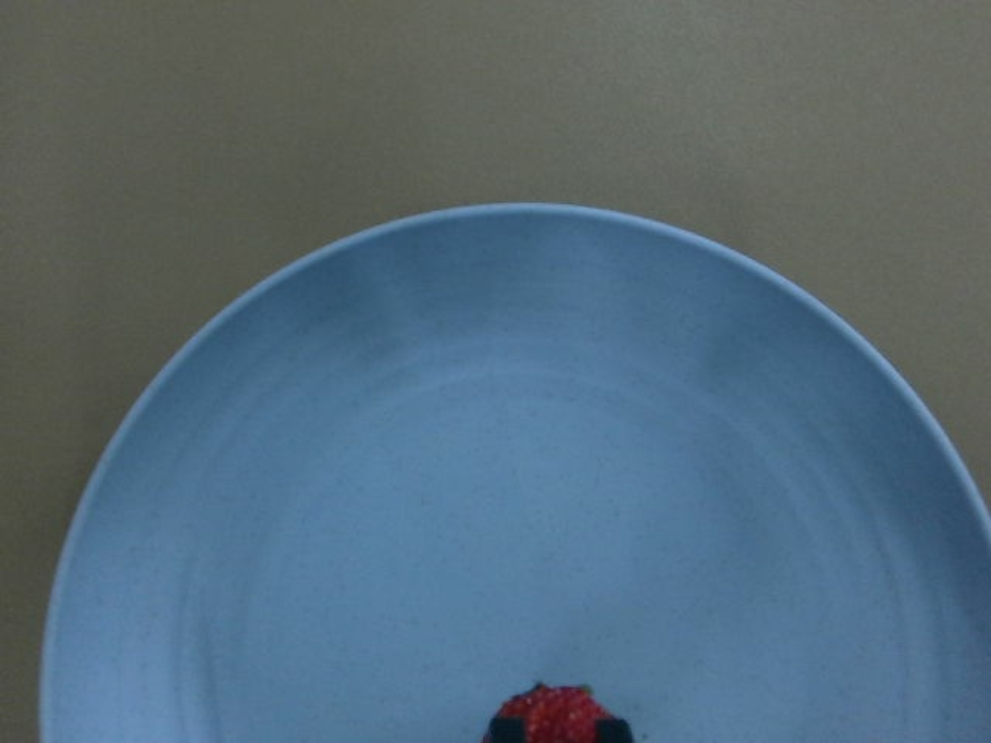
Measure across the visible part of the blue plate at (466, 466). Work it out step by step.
Real span ≈ 20.9 cm
Edges: (92, 473), (968, 473)
Span in pixels = 968 − 92 = 876 px
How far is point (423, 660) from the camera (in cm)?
18.5
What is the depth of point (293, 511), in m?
0.191
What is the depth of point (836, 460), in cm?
17.7
